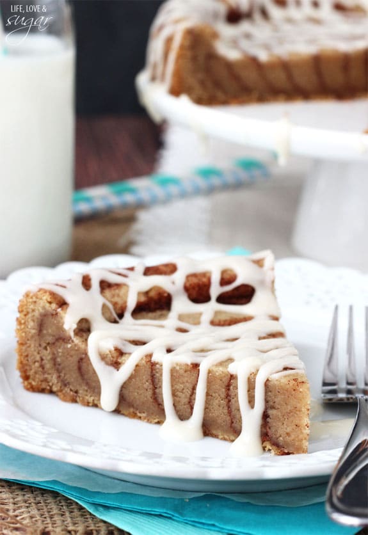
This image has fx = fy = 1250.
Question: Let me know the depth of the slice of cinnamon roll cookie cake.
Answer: 44.4 cm.

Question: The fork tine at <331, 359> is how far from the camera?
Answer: 47.0 cm.

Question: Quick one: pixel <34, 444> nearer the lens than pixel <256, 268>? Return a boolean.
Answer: True

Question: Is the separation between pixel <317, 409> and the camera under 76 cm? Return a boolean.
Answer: True

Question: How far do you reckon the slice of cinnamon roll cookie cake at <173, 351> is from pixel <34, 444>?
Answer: 6.6 cm.

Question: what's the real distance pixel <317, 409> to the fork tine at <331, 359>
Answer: 2.8 cm.

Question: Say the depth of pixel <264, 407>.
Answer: 42.7 cm.

